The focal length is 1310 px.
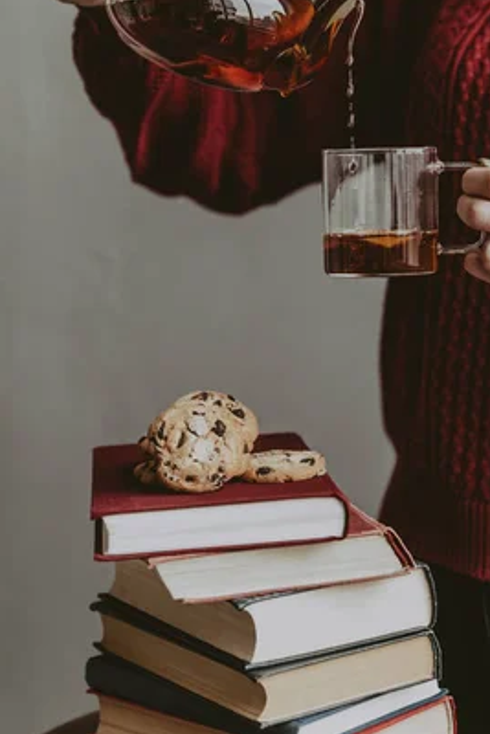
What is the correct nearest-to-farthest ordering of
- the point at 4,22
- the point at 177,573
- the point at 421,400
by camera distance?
the point at 177,573, the point at 421,400, the point at 4,22

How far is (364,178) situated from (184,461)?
25cm

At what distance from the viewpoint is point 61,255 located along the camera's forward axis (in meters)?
1.59

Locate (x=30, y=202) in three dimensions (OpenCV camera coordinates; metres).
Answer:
(-0.26, -0.20, 1.58)

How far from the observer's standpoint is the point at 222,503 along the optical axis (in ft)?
2.98

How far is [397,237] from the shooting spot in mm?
994

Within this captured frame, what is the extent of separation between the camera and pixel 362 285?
1595mm

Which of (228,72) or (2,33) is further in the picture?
(2,33)

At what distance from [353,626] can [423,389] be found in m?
0.32

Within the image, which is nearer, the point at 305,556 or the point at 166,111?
the point at 305,556

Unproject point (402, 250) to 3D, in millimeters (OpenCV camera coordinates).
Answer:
(120, -89, 996)

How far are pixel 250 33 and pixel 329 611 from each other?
1.42 feet

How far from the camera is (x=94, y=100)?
1.29 m

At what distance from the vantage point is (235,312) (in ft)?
5.24

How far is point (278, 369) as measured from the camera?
160 cm

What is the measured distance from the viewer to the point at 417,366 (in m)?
1.24

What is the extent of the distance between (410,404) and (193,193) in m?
0.33

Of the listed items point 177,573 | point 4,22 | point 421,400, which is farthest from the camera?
point 4,22

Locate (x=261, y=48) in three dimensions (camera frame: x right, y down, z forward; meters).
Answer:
(0.01, -0.25, 1.01)

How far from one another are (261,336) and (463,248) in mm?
615

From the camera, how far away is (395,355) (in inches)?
49.8

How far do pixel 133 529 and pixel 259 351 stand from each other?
0.72 m

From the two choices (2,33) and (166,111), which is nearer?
(166,111)
